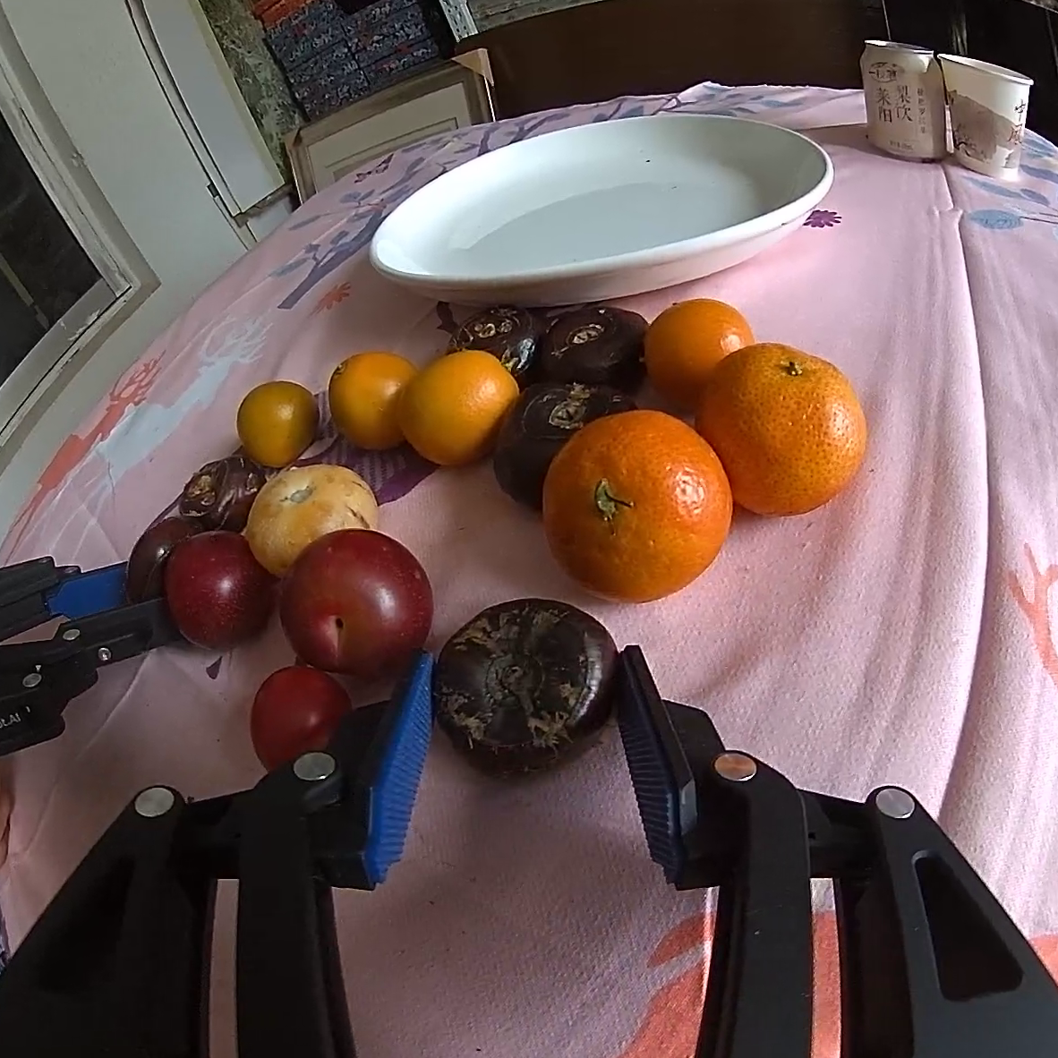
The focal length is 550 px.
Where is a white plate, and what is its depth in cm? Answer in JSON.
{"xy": [650, 202], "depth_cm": 27.0}
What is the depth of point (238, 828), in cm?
6.5
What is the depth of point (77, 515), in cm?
28.5
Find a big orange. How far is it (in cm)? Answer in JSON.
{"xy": [635, 493], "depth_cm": 11.2}
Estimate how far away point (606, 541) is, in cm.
11.6
